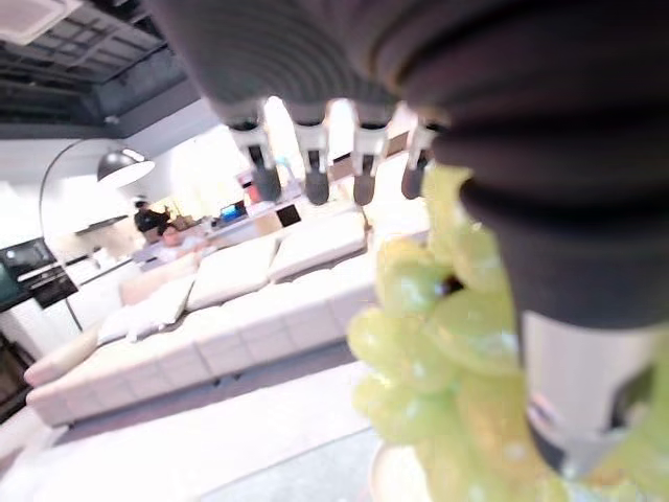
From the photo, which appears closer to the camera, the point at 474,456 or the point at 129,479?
the point at 474,456

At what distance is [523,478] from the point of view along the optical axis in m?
0.09

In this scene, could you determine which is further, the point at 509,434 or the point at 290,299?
the point at 290,299

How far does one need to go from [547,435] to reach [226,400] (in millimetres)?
1974

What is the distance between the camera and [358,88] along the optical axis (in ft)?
0.25

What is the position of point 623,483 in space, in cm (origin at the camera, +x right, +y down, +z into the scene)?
(7.9, 6.0, 9.2)

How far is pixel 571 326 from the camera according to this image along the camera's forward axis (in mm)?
84

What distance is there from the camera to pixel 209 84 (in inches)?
2.73

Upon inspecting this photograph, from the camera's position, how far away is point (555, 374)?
93 mm

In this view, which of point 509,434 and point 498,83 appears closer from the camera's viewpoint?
point 498,83

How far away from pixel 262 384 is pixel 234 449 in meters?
0.38

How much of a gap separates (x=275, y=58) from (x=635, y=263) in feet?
0.24

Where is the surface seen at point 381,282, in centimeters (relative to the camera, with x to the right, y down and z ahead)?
(1.5, 0.5, 12.4)

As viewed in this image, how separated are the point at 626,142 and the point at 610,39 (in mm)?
13

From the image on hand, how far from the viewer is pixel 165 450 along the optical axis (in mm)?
1655

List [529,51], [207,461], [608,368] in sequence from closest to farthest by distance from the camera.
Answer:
[529,51] < [608,368] < [207,461]

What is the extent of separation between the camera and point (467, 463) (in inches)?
3.93

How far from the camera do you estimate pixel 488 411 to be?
9.3 cm

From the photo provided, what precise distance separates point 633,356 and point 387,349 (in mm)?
69

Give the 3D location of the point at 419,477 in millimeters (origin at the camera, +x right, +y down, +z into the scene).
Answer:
(141, 377, 601)

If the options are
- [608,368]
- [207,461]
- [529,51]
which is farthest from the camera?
[207,461]

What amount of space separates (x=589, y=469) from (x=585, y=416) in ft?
0.08

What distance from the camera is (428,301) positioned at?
11.0 cm
